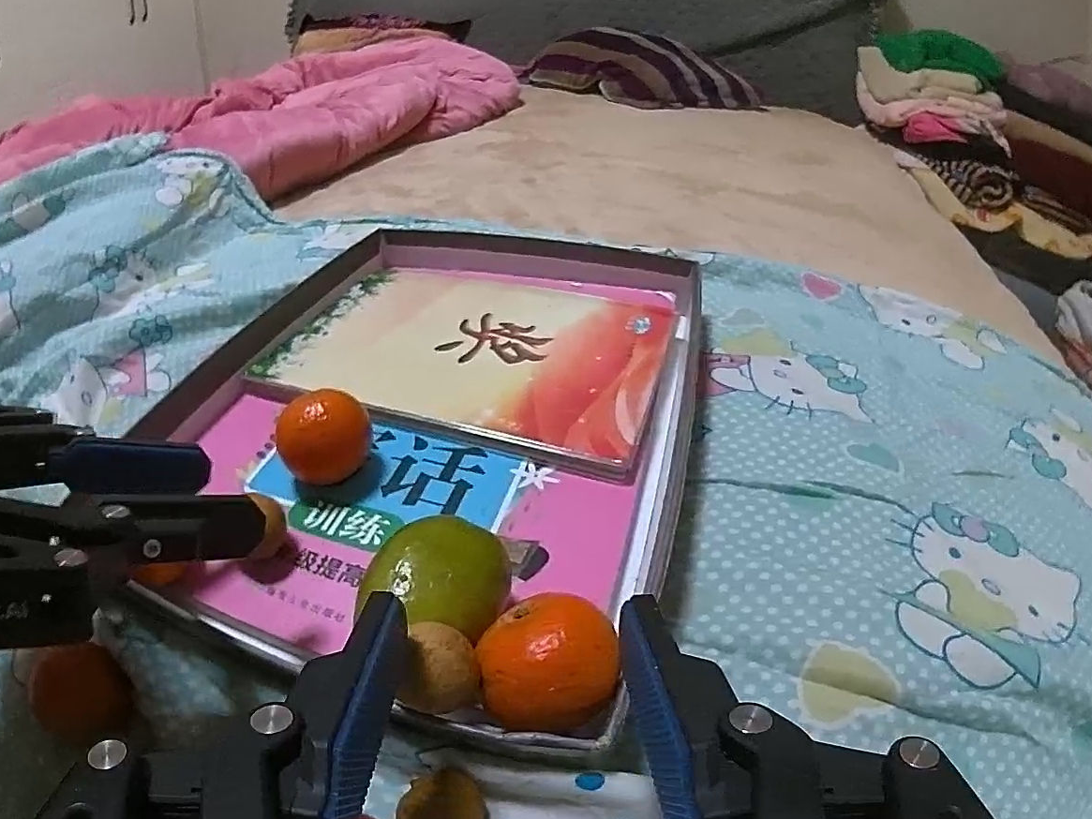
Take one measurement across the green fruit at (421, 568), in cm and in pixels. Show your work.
Real size: about 4.0 cm
Edge pixels: (374, 556), (508, 591)
Size in pixels = sqrt((508 - 374)^2 + (591 - 556)^2) = 138 px
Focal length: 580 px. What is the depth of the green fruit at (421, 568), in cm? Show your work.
Distance = focal length * real size / size in pixels = 580 * 4.0 / 138 = 16.8 cm
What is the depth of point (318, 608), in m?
0.189
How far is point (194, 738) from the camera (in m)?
0.144
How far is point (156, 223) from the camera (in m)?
0.412
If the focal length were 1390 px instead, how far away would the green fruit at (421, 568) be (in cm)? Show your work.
Distance = focal length * real size / size in pixels = 1390 * 4.0 / 138 = 40.3 cm
